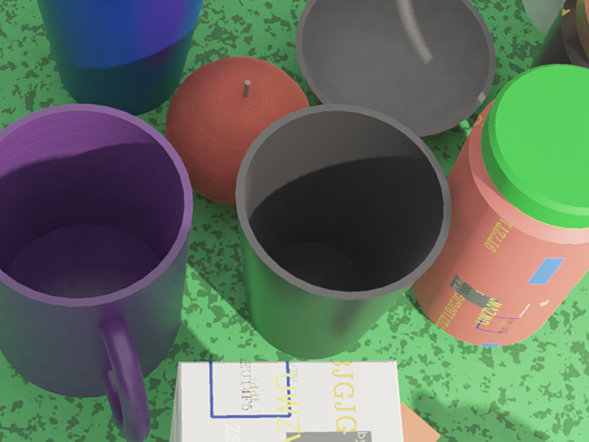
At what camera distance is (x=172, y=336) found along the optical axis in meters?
0.53

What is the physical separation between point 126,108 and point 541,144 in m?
0.21

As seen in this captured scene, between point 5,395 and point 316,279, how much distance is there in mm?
141

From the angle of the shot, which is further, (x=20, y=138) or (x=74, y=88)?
(x=74, y=88)

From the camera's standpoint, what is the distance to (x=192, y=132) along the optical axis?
1.726ft

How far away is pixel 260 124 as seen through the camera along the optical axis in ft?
1.71

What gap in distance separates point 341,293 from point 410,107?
0.17 m

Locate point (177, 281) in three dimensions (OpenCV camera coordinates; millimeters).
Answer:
(-44, 22, 472)

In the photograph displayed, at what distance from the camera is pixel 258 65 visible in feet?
1.76

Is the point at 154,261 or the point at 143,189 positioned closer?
the point at 143,189

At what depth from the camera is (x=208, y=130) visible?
52.2cm

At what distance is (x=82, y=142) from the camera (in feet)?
1.60

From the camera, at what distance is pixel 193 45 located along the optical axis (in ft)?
1.98

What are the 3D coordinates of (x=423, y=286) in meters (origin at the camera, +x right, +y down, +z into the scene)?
(0.055, 0.028, 0.541)

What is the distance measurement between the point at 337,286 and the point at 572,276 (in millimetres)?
111

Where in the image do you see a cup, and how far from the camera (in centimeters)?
[335,225], 54.8 centimeters

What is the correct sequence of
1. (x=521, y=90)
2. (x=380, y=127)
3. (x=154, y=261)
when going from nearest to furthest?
(x=521, y=90) → (x=380, y=127) → (x=154, y=261)

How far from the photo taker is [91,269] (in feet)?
1.78
